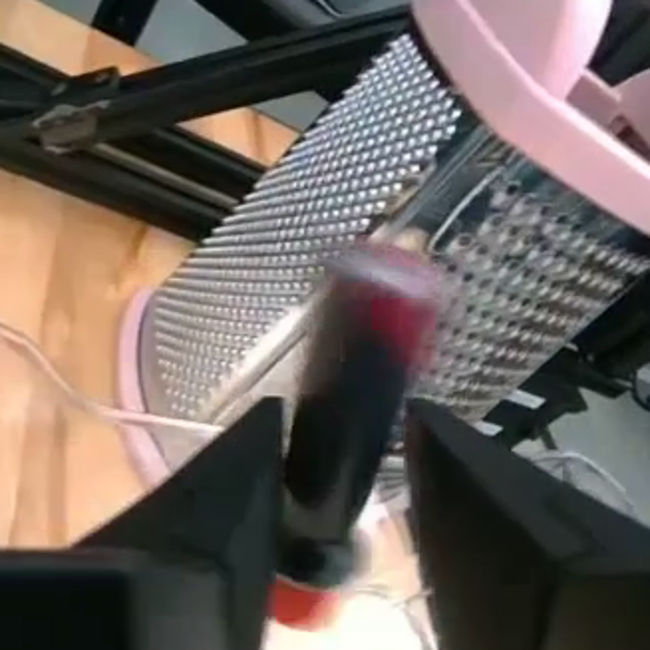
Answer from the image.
How far forward is the pink metal grater at pixel column 513, row 185, measured from the fingertips along where the gripper points (inches)?
3.2

How far left or right should I steer the arm to line up with the pink metal grater at pixel column 513, row 185 (inches)?
right 2.1

How much up or down, in gripper terms, separates the jaws' aim from the small dark-red bottle at pixel column 350, row 378 (inches)?
up 0.5

What's the z-distance of the small dark-red bottle at pixel column 350, row 378 from the camera (inches)?
3.7

on the wrist cam picture how far up or down is the pink metal grater at pixel column 513, row 185 from where the fingers aim
Measure in inches.
up 1.1

